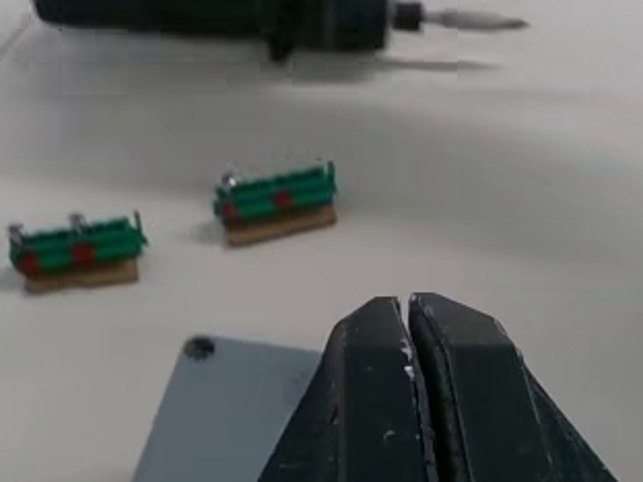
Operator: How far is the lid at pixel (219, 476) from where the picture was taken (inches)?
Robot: 7.3 in
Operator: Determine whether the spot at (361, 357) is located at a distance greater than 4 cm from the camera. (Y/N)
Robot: Y
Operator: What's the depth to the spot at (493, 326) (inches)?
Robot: 3.1 in
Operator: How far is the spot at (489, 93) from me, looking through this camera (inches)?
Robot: 15.6 in
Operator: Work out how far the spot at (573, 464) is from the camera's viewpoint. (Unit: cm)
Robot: 6.5 cm
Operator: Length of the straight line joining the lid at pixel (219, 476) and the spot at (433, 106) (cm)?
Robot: 24.5 cm
